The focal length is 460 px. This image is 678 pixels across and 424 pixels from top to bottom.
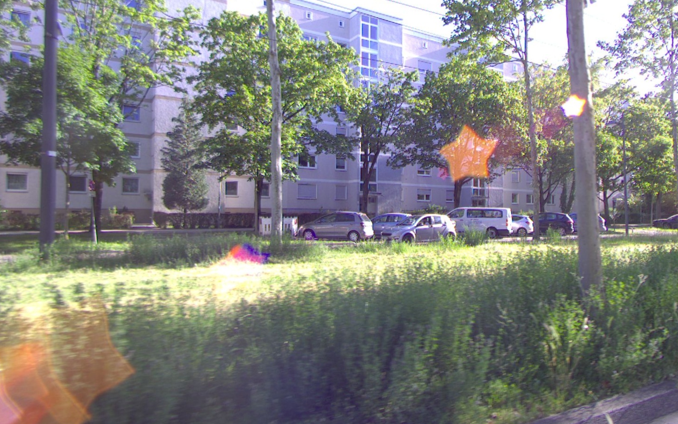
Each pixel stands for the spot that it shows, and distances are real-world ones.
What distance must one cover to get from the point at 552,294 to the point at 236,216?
31330 millimetres

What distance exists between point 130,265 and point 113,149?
12.3 metres

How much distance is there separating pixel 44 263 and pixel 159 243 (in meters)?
2.34

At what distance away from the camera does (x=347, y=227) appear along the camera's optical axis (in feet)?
80.5

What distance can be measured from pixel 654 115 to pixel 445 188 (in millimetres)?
21803

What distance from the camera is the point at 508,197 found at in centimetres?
5730

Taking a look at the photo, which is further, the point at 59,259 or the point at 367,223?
the point at 367,223

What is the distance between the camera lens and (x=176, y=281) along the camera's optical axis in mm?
8636

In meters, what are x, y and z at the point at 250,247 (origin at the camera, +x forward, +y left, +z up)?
(12.65, 2.35, -0.91)

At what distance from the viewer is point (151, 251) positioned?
38.3 feet

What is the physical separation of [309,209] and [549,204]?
39518 mm

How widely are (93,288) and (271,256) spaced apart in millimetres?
4952

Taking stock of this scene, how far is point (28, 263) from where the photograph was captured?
33.1 ft

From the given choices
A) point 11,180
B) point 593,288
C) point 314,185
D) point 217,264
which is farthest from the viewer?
point 314,185

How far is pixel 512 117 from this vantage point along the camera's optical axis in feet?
116

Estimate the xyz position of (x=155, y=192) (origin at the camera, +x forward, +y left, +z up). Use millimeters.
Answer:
(36538, 13944, 1457)

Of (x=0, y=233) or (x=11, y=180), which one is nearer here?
(x=0, y=233)

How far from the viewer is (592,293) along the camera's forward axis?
13.6 feet

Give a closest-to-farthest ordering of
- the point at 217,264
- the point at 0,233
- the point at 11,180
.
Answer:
the point at 217,264
the point at 0,233
the point at 11,180

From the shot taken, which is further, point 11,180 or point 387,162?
point 387,162

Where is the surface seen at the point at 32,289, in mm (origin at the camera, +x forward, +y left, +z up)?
(7768, 4829, -1169)

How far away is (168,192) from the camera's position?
3331 cm

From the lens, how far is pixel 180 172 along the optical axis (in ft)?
110
